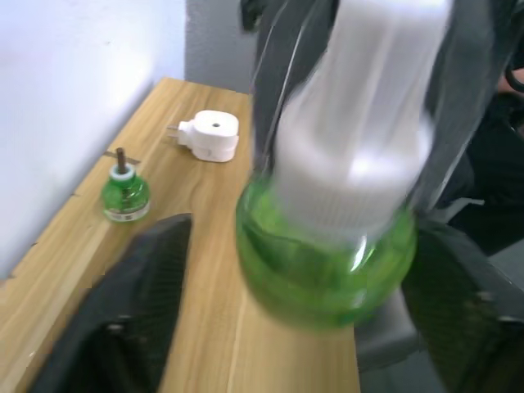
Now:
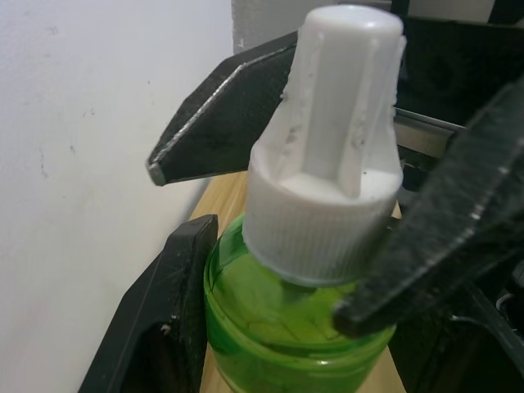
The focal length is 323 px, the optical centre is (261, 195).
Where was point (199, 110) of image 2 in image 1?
moved
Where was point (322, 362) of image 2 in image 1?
moved
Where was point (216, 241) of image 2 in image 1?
on the gripper
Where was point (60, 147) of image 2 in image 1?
out of view
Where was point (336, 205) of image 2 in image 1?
moved
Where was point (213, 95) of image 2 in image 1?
moved
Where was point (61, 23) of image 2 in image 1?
out of view
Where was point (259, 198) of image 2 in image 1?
moved
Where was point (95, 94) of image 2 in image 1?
out of view
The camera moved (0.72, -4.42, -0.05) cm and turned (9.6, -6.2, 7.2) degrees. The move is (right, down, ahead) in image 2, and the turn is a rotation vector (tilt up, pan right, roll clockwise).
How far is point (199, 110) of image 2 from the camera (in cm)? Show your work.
In image 1: it moved, so can't triangulate
Estimated depth ≈ 6.4 cm
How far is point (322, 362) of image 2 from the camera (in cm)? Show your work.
In image 1: it moved, so can't triangulate
Estimated depth ≈ 6.0 cm
